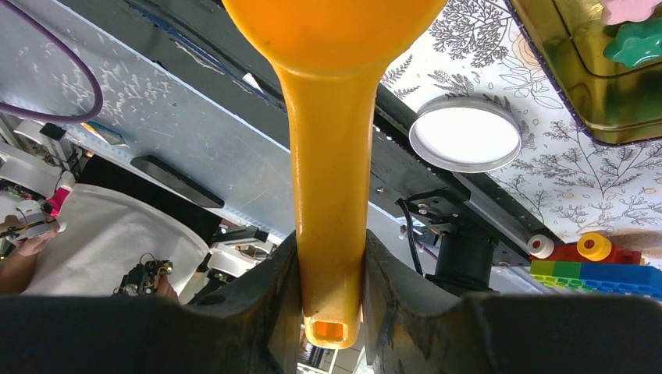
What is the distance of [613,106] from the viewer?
17.6 centimetres

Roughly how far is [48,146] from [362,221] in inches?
30.26

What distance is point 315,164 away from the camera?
9.2 cm

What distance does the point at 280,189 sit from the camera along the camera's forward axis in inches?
19.97

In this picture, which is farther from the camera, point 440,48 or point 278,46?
point 440,48

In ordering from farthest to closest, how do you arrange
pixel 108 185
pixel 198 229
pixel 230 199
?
pixel 198 229 → pixel 108 185 → pixel 230 199

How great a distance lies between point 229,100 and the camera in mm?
337

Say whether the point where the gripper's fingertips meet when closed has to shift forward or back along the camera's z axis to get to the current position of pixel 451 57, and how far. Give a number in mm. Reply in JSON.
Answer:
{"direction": "forward", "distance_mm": 69}

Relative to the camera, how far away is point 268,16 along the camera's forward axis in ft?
0.247

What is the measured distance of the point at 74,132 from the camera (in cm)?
57.3

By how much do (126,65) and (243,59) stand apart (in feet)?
0.487

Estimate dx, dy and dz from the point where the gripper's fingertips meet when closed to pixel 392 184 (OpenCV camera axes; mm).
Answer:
(67, -26, 238)

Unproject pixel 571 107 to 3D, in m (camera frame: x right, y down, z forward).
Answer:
(0.113, -0.040, 0.159)

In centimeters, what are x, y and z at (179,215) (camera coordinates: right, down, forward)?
(-43.3, 6.9, 93.9)

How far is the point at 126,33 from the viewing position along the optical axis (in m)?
0.295

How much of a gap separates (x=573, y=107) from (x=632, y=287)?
25.8 centimetres

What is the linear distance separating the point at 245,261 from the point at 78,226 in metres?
0.437

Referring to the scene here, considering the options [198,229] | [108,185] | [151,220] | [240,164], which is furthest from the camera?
[198,229]

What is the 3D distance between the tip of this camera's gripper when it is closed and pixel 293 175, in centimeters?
5.7

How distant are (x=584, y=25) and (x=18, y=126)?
84.8cm

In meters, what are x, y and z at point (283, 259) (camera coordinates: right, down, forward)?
(-0.015, 0.021, 0.100)

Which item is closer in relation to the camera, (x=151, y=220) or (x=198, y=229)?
(x=151, y=220)

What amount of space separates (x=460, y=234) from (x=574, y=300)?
0.391 meters

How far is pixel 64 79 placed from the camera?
41.8cm

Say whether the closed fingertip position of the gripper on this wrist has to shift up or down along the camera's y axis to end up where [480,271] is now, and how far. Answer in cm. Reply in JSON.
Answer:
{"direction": "down", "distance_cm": 7.3}

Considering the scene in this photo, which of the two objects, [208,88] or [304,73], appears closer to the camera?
[304,73]

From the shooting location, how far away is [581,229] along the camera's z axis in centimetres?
34.9
